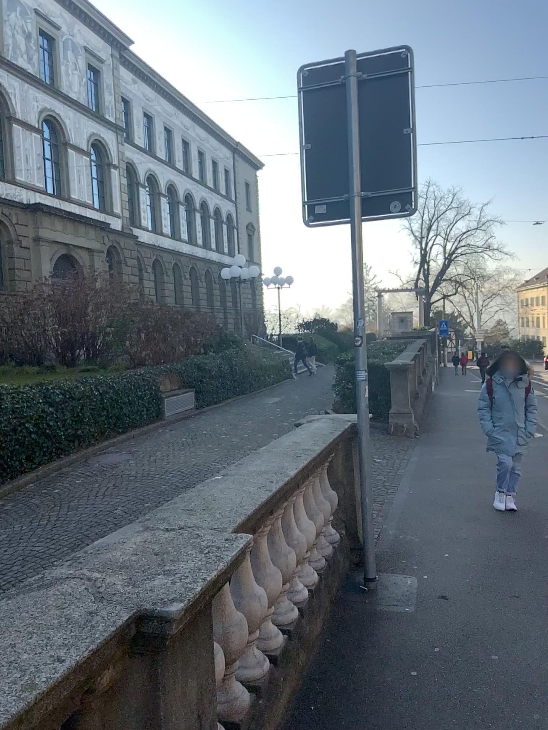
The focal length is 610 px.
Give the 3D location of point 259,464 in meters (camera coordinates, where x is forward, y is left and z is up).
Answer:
(2.68, 0.06, -0.48)

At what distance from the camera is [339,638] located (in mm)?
3260

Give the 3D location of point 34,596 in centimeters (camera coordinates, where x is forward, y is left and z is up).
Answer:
(127, 50, -50)

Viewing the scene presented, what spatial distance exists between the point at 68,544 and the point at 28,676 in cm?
64

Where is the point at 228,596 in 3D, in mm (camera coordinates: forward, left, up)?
(2232, 164, -880)

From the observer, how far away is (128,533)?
1686mm

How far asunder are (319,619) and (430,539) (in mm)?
1734

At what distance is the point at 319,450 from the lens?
3162mm

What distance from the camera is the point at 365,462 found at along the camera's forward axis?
398 centimetres

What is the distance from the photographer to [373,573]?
4090mm

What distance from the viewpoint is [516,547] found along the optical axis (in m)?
4.66

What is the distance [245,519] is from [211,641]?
373 millimetres

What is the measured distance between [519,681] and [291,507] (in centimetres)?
133

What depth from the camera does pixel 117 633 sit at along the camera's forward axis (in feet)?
3.84

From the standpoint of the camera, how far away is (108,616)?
119 centimetres

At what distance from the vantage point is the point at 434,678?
9.44ft
